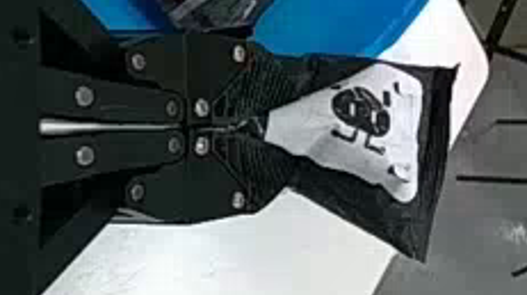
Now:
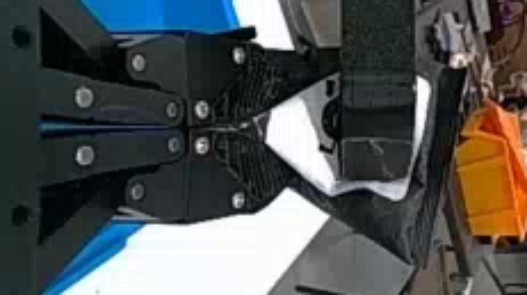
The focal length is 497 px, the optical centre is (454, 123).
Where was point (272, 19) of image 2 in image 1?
out of view
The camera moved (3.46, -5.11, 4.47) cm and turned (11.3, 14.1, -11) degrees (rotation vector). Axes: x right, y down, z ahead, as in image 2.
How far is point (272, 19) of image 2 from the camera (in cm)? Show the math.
In image 1: out of view, so can't triangulate
Depth ≈ 64.3 cm
